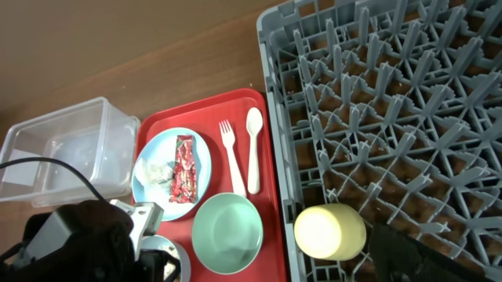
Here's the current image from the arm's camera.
Tallying items from right to left across the image, does the small yellow cup at 330,228 get tallied before the white fork at 225,128?
Options: yes | no
yes
Sweeping across the image from its right edge, which of the white fork at 225,128 or the small yellow cup at 330,228 would the gripper draw level with first?
Options: the small yellow cup | the white fork
the small yellow cup
